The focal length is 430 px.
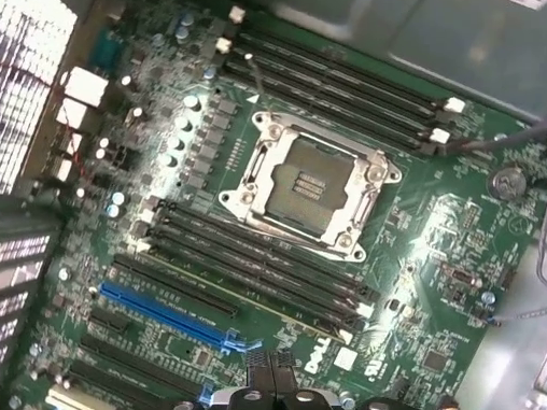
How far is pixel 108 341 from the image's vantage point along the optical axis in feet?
0.932

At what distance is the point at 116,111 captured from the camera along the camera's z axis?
28.1cm

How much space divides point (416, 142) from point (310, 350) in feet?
0.500

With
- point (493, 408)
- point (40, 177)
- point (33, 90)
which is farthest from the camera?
point (493, 408)

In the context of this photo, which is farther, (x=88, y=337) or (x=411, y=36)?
(x=88, y=337)

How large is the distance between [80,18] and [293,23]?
0.435ft

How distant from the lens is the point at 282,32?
0.919ft

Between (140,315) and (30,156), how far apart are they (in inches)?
4.92

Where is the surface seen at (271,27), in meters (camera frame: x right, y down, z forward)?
(-0.001, -0.115, 0.280)

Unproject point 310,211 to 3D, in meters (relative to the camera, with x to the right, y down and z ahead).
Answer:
(0.024, 0.004, 0.279)

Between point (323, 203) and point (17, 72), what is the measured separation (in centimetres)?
19.0

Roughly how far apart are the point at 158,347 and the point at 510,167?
25.9cm

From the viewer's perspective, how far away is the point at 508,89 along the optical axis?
0.845 ft

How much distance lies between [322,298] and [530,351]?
0.497 feet

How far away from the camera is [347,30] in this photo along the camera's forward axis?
270 mm

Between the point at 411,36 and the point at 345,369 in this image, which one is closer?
the point at 411,36

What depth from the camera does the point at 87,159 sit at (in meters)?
0.282

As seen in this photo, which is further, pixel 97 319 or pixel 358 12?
pixel 97 319

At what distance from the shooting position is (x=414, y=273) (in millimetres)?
282

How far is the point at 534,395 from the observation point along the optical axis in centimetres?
29.6

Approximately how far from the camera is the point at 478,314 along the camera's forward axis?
0.280 meters

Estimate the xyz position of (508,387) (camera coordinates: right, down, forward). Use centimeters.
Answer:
(16.4, 12.8, 29.8)

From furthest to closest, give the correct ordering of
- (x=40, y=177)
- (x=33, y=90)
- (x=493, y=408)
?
(x=493, y=408) → (x=40, y=177) → (x=33, y=90)
